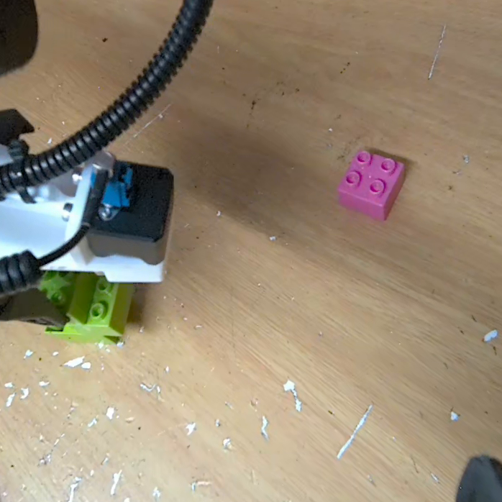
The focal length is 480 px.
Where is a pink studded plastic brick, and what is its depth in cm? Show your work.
Location: (369, 189)
Endpoints: (359, 211), (381, 157)
Size in the image = sqrt((381 - 359)^2 + (211 - 157)^2) = 58 px
Physical size ≈ 3.5 cm
Distance from the camera = focal length * physical size / size in the image = 480 * 3.5 / 58 = 29.0 cm
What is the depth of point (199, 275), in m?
0.332
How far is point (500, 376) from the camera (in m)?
0.249
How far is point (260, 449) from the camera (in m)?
0.267
